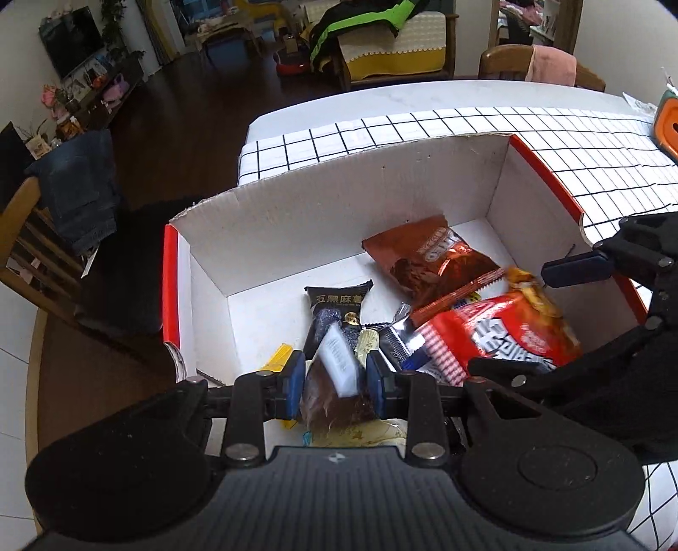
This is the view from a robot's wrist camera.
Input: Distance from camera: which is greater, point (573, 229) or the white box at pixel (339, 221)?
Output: white box at pixel (339, 221)
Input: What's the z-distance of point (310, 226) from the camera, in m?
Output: 0.245
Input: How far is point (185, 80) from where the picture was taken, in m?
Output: 2.463
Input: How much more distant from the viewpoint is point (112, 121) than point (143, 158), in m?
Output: 0.527
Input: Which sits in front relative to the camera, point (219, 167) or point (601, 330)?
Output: point (601, 330)
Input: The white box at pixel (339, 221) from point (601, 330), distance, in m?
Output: 0.220
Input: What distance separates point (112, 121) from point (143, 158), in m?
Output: 1.300
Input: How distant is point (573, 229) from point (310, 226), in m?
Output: 0.199
